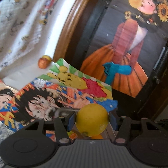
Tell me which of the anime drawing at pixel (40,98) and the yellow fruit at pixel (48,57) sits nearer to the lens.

The anime drawing

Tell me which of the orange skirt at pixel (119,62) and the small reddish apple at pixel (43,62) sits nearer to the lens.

The small reddish apple

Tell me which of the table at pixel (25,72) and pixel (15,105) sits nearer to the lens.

Pixel (15,105)

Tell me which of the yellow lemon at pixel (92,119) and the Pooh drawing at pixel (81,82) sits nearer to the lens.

The yellow lemon

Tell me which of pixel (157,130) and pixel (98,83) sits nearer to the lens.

Pixel (157,130)

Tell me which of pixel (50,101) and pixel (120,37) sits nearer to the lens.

Pixel (50,101)

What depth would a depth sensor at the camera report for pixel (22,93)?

28.0 cm

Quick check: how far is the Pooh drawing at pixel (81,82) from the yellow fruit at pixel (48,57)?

25.0 cm

